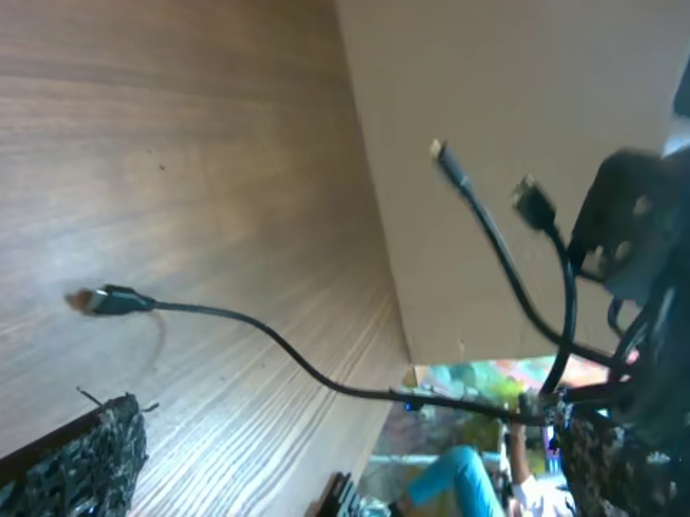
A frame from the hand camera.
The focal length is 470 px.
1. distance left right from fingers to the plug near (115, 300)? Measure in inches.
left 6.9 in
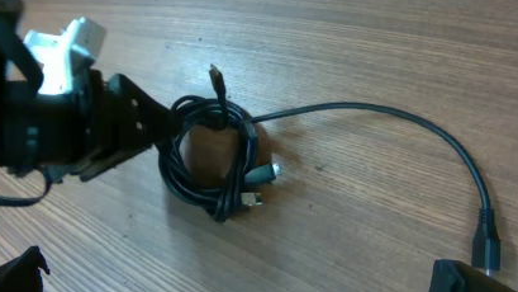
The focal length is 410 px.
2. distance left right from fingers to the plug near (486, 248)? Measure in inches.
right 6.6 in
